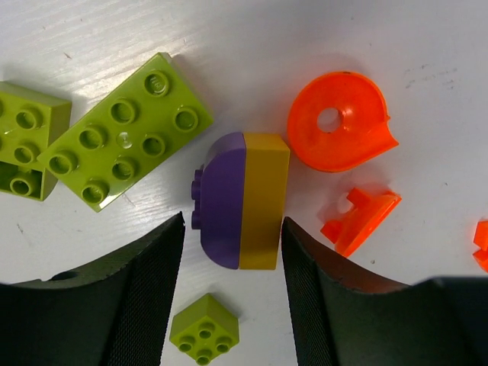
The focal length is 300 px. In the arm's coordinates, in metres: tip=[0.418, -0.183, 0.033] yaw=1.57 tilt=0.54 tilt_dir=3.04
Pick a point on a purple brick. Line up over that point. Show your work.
Purple brick: pixel (217, 186)
Where the gripper would land: (231, 220)
Gap right in the image ≈ -0.006 m
Gap up in the image ≈ 0.022 m
Image right, in the arm's axes = (cos(yaw), sin(yaw)) = (cos(1.57), sin(1.57)) = (0.001, 1.000)
Image up, in the arm's axes = (-sin(yaw), cos(yaw)) = (-1.000, 0.001)
Move = gap right × image right + gap up × image up = -0.006 × (0.001, 1.000) + 0.022 × (-1.000, 0.001) = (-0.022, -0.006) m
Target = tip + move = (0.418, -0.183) + (-0.022, -0.006) = (0.396, -0.189) m
Distance to move = √((-0.022)² + (-0.006)²) = 0.023 m
Lined up already (within 0.02 m)? 0.023 ≥ 0.02, so no
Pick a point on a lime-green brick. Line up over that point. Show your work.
Lime-green brick: pixel (151, 116)
Where the gripper would land: (231, 220)
Gap right in the image ≈ -0.030 m
Gap up in the image ≈ 0.054 m
Image right, in the arm's axes = (cos(yaw), sin(yaw)) = (cos(1.57), sin(1.57)) = (0.001, 1.000)
Image up, in the arm's axes = (-sin(yaw), cos(yaw)) = (-1.000, 0.001)
Move = gap right × image right + gap up × image up = -0.030 × (0.001, 1.000) + 0.054 × (-1.000, 0.001) = (-0.054, -0.030) m
Target = tip + move = (0.418, -0.183) + (-0.054, -0.030) = (0.364, -0.213) m
Distance to move = √((-0.054)² + (-0.030)²) = 0.062 m
Lined up already (within 0.02 m)? 0.062 ≥ 0.02, so no
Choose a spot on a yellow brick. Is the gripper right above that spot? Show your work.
Yellow brick: pixel (267, 152)
Where the gripper would land: (231, 220)
Gap right in the image ≈ 0.015 m
Gap up in the image ≈ 0.038 m
Image right, in the arm's axes = (cos(yaw), sin(yaw)) = (cos(1.57), sin(1.57)) = (0.001, 1.000)
Image up, in the arm's axes = (-sin(yaw), cos(yaw)) = (-1.000, 0.001)
Move = gap right × image right + gap up × image up = 0.015 × (0.001, 1.000) + 0.038 × (-1.000, 0.001) = (-0.038, 0.015) m
Target = tip + move = (0.418, -0.183) + (-0.038, 0.015) = (0.380, -0.168) m
Distance to move = √((-0.038)² + 0.015²) = 0.041 m
Lined up (within 0.02 m)? 0.041 ≥ 0.02, so no
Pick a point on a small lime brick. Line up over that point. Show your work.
Small lime brick: pixel (34, 117)
Where the gripper would land: (231, 220)
Gap right in the image ≈ -0.083 m
Gap up in the image ≈ 0.051 m
Image right, in the arm's axes = (cos(yaw), sin(yaw)) = (cos(1.57), sin(1.57)) = (0.001, 1.000)
Image up, in the arm's axes = (-sin(yaw), cos(yaw)) = (-1.000, 0.001)
Move = gap right × image right + gap up × image up = -0.083 × (0.001, 1.000) + 0.051 × (-1.000, 0.001) = (-0.051, -0.083) m
Target = tip + move = (0.418, -0.183) + (-0.051, -0.083) = (0.367, -0.266) m
Distance to move = √((-0.051)² + (-0.083)²) = 0.097 m
Lined up already (within 0.02 m)? 0.097 ≥ 0.02, so no
